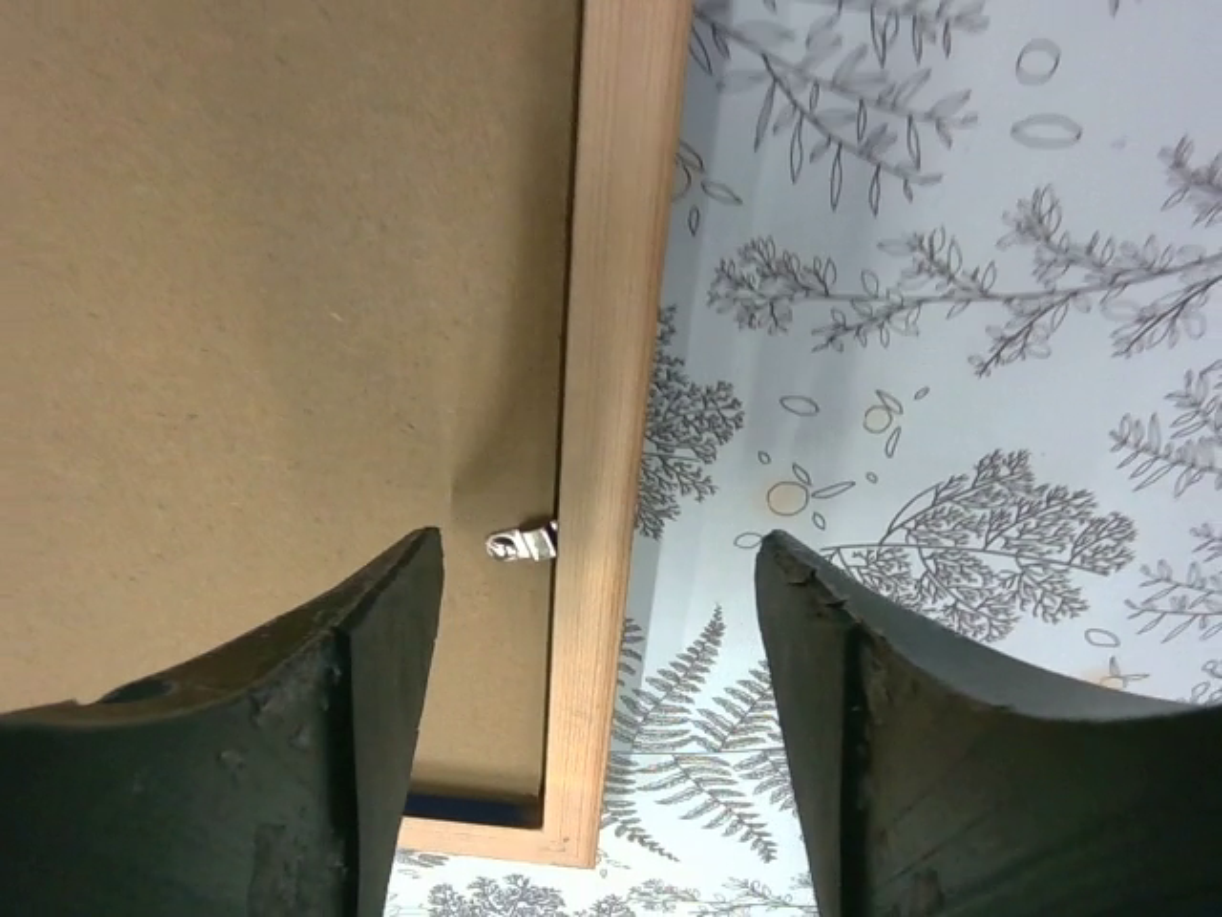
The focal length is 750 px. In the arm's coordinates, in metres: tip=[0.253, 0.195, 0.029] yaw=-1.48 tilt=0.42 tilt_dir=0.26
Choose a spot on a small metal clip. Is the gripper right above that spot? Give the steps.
Small metal clip: at (506, 545)
Where the gripper would land: (598, 536)
Gap right in the picture ≈ -0.021 m
Gap up in the picture ≈ -0.009 m
Picture right, in the arm's axes = (cos(yaw), sin(yaw)) = (cos(-1.48), sin(-1.48)) = (0.091, -0.996)
Picture up, in the arm's axes = (-sin(yaw), cos(yaw)) = (0.996, 0.091)
Move = gap right × picture right + gap up × picture up = -0.021 × (0.091, -0.996) + (-0.009) × (0.996, 0.091) = (-0.011, 0.020) m
Target = tip + move = (0.253, 0.195) + (-0.011, 0.020) = (0.242, 0.215) m
Distance to move = √((-0.011)² + 0.020²) = 0.023 m
Lined up (within 0.02 m)? 0.023 ≥ 0.02, so no
